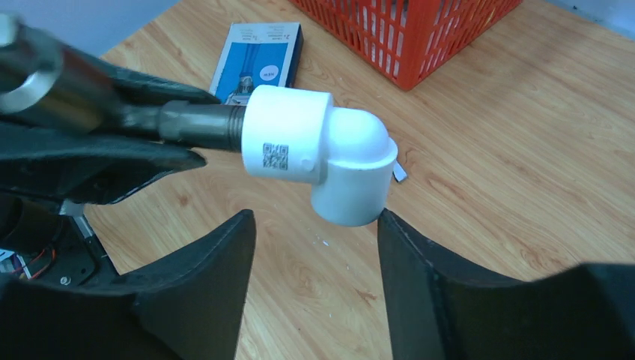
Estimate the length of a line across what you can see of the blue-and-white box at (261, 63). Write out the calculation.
Real size ~ 11.7 cm
Edges: (219, 63), (298, 63)
Size in pixels = 298 - 219 = 79 px
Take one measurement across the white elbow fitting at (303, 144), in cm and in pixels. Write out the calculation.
Real size ~ 6.2 cm
Edges: (245, 116), (389, 186)
Size in pixels = sqrt((389 - 245)**2 + (186 - 116)**2) = 160 px
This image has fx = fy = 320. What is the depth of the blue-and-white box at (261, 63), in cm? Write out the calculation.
Depth = focal length * real size / size in pixels = 320 * 11.7 / 79 = 47.4 cm
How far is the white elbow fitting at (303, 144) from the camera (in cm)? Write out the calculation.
Depth = focal length * real size / size in pixels = 320 * 6.2 / 160 = 12.4 cm
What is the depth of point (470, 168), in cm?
39.1
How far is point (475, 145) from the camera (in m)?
0.402
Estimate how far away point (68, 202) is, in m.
0.160
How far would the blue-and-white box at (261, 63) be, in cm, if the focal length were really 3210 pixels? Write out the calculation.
Depth = focal length * real size / size in pixels = 3210 * 11.7 / 79 = 475.4 cm
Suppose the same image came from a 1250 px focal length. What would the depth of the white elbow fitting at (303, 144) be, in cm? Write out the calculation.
Depth = focal length * real size / size in pixels = 1250 * 6.2 / 160 = 48.4 cm
